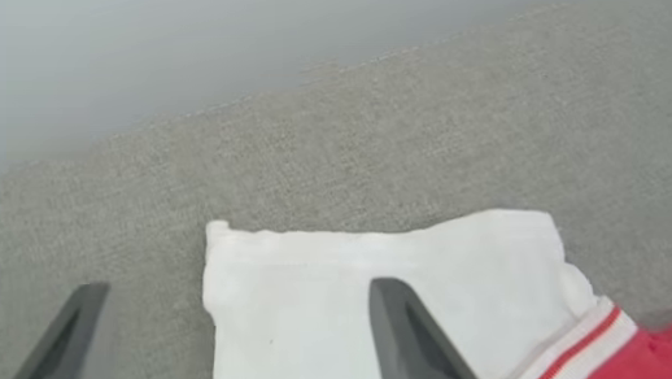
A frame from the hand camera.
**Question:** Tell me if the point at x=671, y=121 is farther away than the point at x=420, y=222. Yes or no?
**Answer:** Yes

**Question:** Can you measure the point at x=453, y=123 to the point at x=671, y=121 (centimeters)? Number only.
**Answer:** 11.2

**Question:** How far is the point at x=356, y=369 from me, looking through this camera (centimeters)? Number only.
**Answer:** 24.3

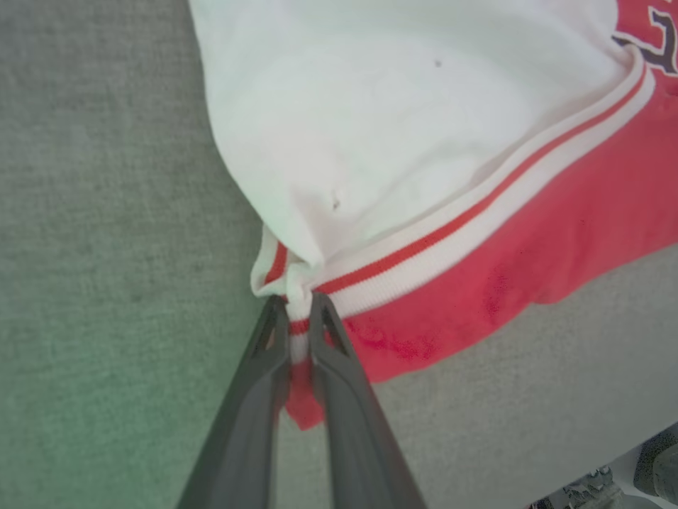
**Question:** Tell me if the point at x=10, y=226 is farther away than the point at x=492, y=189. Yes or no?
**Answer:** No

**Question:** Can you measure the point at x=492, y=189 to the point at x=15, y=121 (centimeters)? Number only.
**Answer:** 14.4

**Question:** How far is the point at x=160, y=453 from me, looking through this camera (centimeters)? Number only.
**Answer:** 10.6

